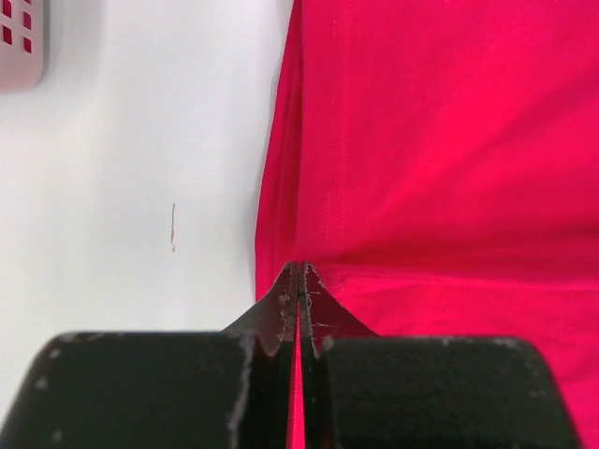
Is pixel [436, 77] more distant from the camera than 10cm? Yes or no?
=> Yes
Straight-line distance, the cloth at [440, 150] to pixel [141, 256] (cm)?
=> Approximately 16.1cm
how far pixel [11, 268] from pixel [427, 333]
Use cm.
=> Approximately 22.9cm
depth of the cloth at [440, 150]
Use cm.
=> Approximately 17.3cm
